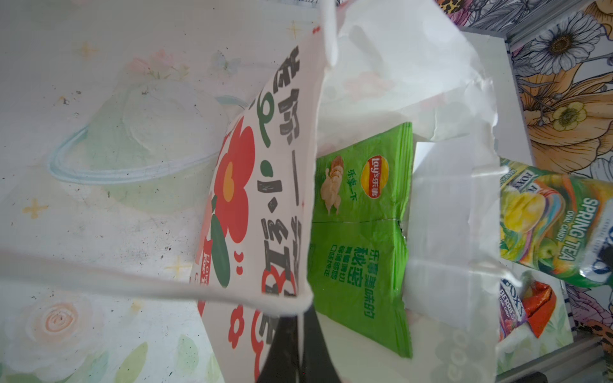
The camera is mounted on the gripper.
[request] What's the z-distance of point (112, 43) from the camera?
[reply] 327 millimeters
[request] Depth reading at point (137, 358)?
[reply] 280 millimeters
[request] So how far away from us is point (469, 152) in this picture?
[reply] 151 millimeters
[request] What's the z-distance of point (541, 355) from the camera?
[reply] 449 millimeters
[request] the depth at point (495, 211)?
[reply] 138 millimeters
